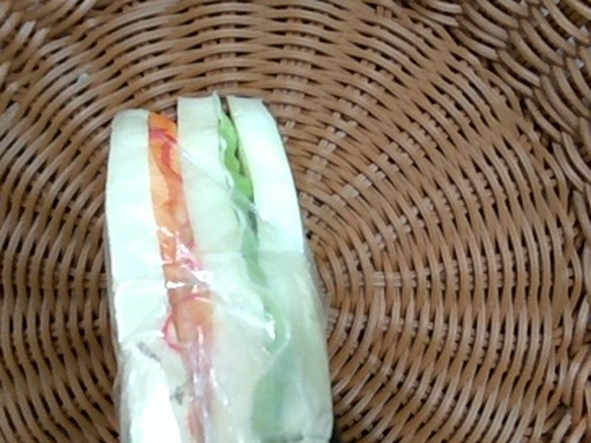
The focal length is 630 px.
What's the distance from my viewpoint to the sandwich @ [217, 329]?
I'd say 131mm.
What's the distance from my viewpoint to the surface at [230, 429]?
I'd say 124mm.
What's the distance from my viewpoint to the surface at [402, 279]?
I'd say 215mm.
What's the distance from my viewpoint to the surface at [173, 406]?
I'd say 125mm.
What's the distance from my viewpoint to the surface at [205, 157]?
I'd say 153mm.
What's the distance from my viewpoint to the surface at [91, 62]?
I'd say 208mm.
